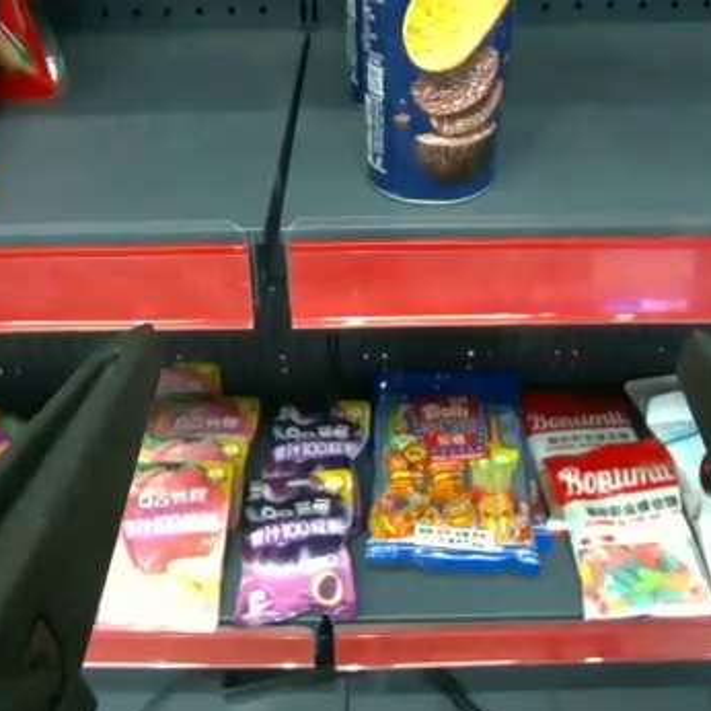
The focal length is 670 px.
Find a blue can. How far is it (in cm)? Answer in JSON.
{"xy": [436, 40], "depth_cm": 27.7}
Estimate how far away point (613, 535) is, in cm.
63.2
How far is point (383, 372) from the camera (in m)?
0.767
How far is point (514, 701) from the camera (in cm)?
94.0
